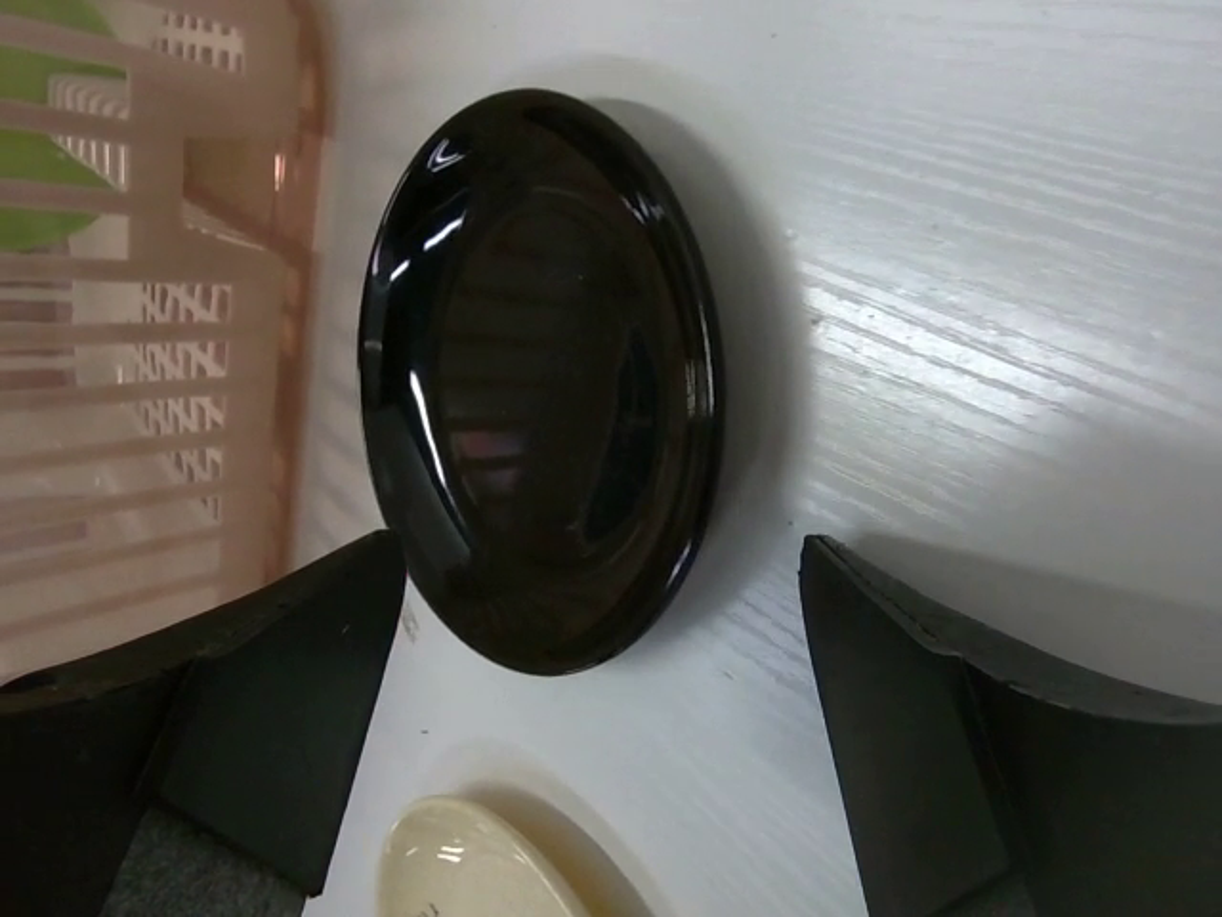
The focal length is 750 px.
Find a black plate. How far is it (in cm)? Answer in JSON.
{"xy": [547, 384], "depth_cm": 20.0}
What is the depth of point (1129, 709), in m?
0.063
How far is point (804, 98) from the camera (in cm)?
14.7
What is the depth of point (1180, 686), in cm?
11.2
